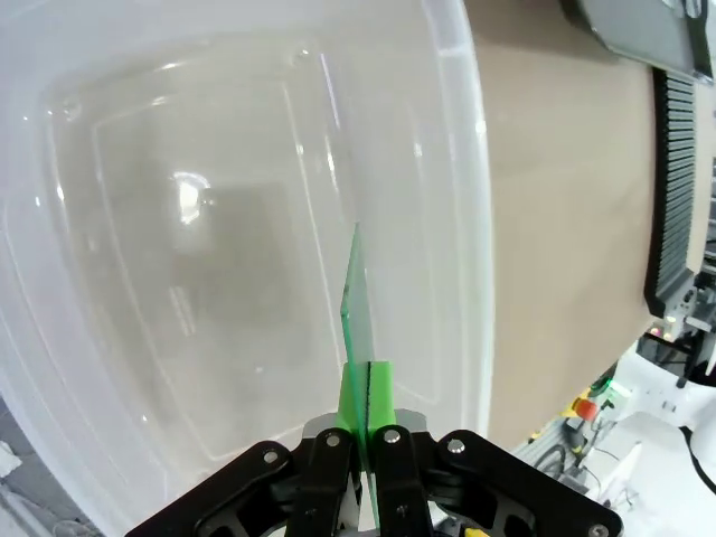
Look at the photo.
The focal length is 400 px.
Question: What's the distance to point (x=198, y=102) from the camera position? Roughly is fine.
Answer: 187 mm

Question: Please tell me the depth of point (x=367, y=376) as seen from the camera. Roughly is fine.
Answer: 136 mm

Question: Which is farther away in this picture, point (x=572, y=30) or point (x=200, y=83)?
Answer: point (x=572, y=30)

Question: Distance of point (x=652, y=157) from camera < 800 mm? Yes or no?
Answer: yes

Question: How far is point (x=341, y=437) to point (x=652, y=157)? Roughly is fine.
Answer: 603 mm

Question: If I'm looking through this camera, how far away is point (x=341, y=437)? Roughly is fine.
Answer: 104 mm

